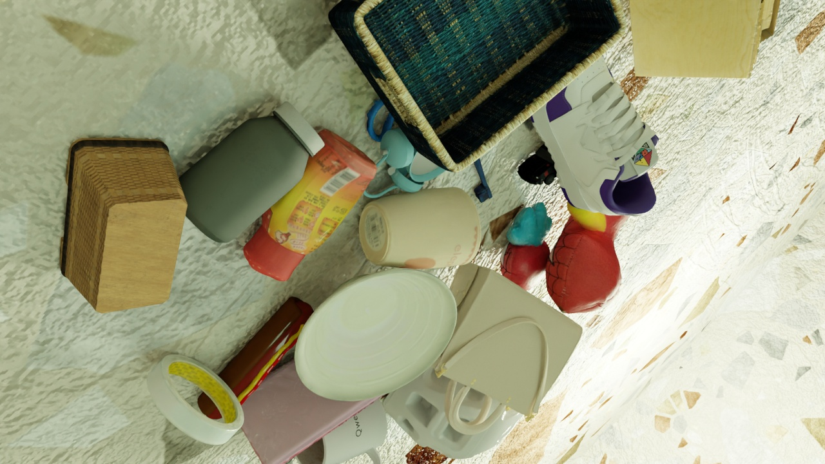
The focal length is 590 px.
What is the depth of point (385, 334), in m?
0.595
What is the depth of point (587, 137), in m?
0.596
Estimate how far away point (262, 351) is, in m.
0.584
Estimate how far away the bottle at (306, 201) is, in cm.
50.9
